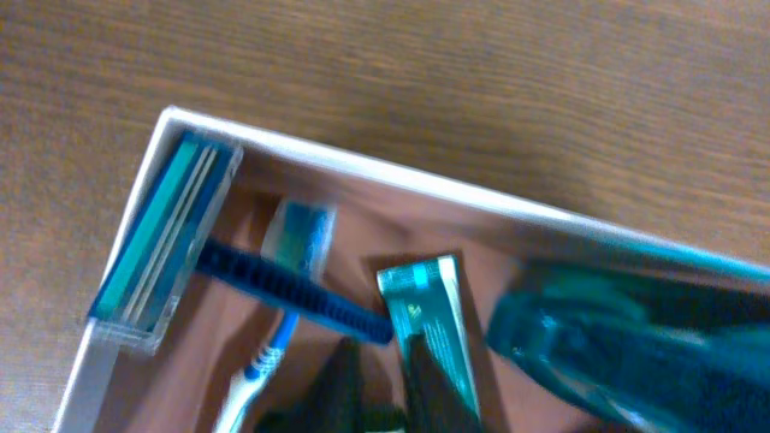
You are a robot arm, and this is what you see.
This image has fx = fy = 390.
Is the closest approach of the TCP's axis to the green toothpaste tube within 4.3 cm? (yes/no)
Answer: Yes
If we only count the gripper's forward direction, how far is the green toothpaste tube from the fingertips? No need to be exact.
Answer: 6 cm
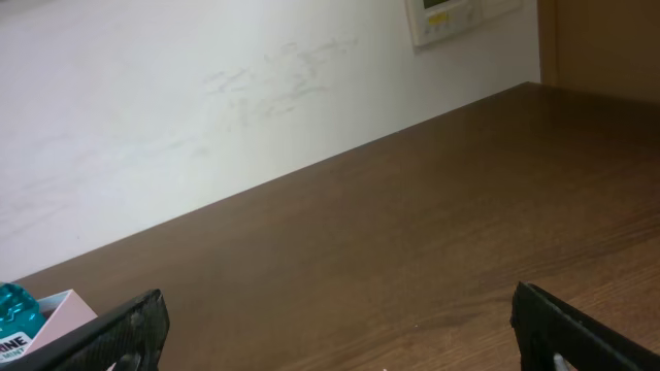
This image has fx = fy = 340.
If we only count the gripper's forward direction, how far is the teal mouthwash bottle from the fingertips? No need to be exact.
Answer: 13 cm
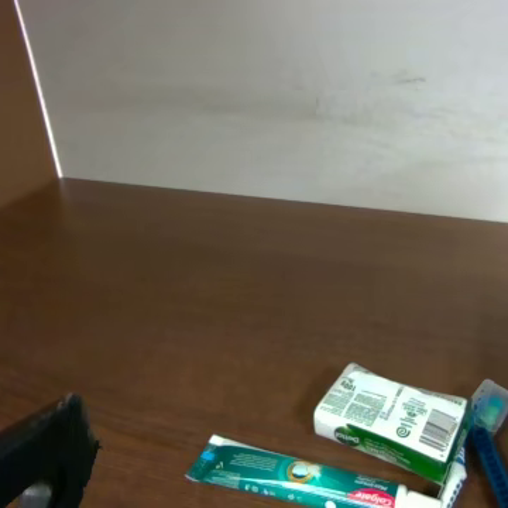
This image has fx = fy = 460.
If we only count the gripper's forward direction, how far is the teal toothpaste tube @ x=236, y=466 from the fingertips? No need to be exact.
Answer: 12 cm
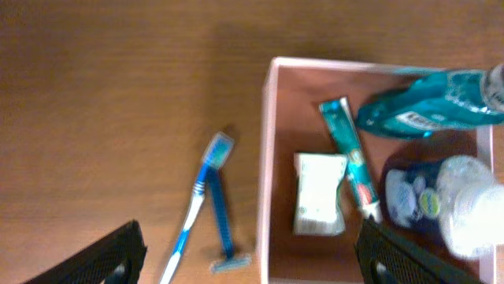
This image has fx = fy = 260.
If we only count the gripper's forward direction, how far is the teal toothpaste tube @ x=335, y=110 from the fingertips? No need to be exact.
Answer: 21 cm
